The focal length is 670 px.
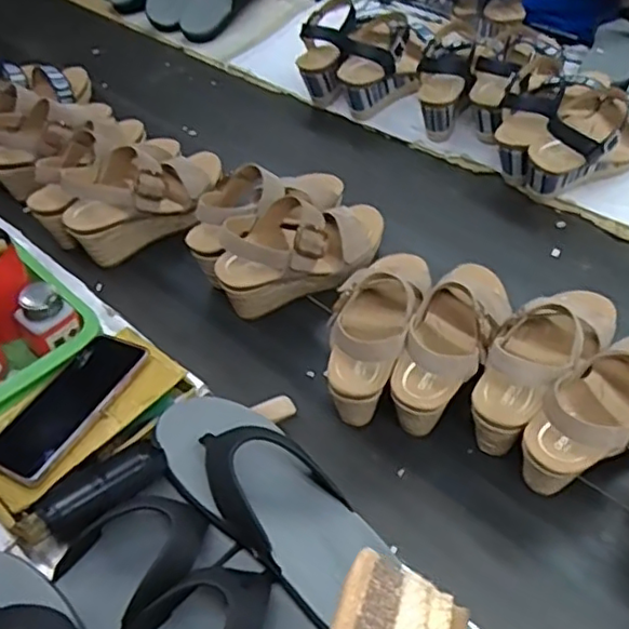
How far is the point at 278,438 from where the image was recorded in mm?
592

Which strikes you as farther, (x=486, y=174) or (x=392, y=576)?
(x=486, y=174)

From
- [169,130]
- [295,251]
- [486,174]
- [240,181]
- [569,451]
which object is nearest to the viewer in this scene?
[569,451]

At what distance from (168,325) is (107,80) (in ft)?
2.152

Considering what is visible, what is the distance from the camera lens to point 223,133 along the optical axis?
1.083m

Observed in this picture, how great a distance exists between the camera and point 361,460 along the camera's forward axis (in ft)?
2.191

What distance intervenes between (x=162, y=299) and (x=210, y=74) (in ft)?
1.849

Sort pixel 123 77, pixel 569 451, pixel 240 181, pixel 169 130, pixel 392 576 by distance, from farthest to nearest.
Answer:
pixel 123 77 > pixel 169 130 > pixel 240 181 > pixel 569 451 > pixel 392 576

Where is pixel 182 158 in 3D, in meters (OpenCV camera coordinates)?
(-0.190, -0.224, 0.954)

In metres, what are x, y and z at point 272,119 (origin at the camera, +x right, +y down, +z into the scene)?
(-0.069, -0.323, 1.100)

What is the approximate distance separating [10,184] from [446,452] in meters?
0.718

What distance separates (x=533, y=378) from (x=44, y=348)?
0.487m

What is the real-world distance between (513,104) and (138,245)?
1.767ft

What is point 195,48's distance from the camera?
1266mm

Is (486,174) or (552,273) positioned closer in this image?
(552,273)

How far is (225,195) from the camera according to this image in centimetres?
81.2

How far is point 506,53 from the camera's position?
1.058 meters

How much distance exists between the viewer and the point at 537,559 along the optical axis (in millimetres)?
604

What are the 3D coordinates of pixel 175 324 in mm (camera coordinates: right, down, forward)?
(-164, 12, 785)

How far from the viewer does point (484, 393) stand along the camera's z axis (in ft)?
2.052

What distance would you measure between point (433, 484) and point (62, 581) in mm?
347

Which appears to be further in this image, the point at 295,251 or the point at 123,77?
the point at 123,77

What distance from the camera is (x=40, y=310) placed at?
0.687m
